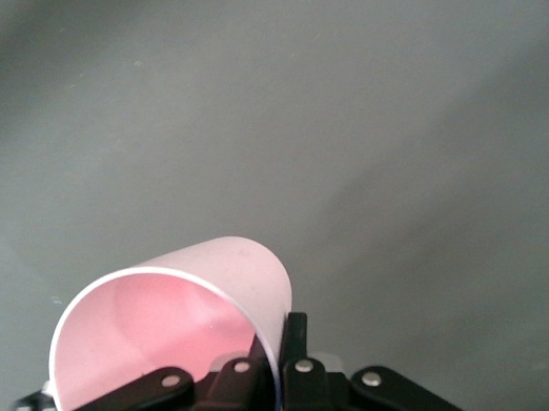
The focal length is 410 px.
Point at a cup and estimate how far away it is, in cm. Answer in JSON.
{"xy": [189, 310], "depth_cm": 20.5}
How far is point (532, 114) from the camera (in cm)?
54.4
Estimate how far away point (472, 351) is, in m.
0.68
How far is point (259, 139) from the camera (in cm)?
57.6
